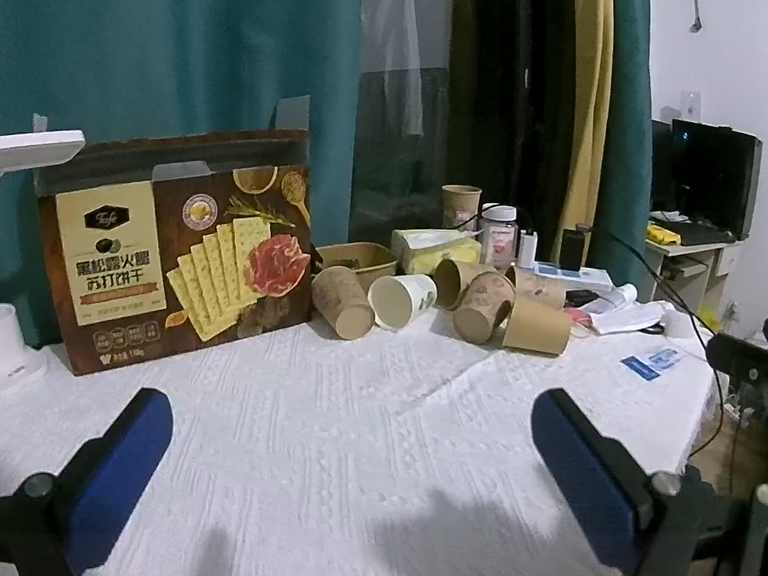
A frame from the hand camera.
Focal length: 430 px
- I'd like to know the width of the brown paper cup at 338,293.
- 65 millimetres
- Longest side of the brown paper cup at 338,293 — how long?
- 106 millimetres
- What's farther from the viewpoint: the brown paper cup at 338,293 or the cracker box at 175,246?
- the brown paper cup
- What depth does the camera see the white desk lamp at?
- 389 millimetres
